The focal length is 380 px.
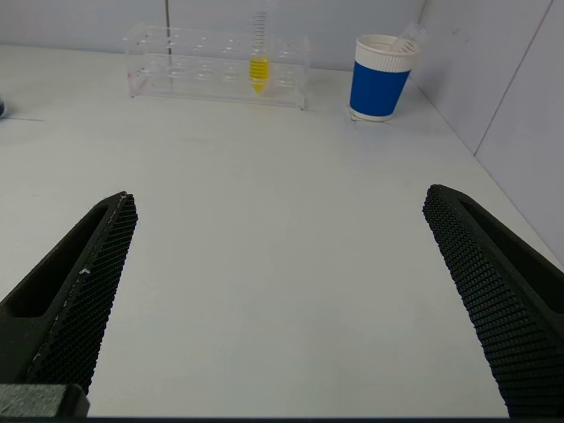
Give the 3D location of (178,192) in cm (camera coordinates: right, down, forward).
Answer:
(-9.6, -1.8, 34.6)

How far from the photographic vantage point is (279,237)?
316mm

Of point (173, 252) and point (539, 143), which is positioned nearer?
point (173, 252)

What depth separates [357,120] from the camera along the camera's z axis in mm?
513

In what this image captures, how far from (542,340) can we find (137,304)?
0.228 meters

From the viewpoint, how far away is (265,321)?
9.81 inches

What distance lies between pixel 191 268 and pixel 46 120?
29.5 cm

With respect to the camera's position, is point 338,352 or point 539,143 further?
point 539,143

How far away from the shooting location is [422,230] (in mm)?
345

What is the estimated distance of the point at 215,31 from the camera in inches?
24.68

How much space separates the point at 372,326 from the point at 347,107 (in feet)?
1.187

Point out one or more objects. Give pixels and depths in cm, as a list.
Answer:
- yellow tube (258, 65): 49.3 cm
- table (248, 176): 38.0 cm

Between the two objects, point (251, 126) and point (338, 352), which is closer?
point (338, 352)

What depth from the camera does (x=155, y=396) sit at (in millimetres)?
201

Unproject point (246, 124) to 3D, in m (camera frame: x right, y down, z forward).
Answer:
(-0.044, -0.106, 0.468)

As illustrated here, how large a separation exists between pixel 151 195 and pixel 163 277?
0.100 m

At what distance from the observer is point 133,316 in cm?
23.8

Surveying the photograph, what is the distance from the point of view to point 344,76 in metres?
0.646
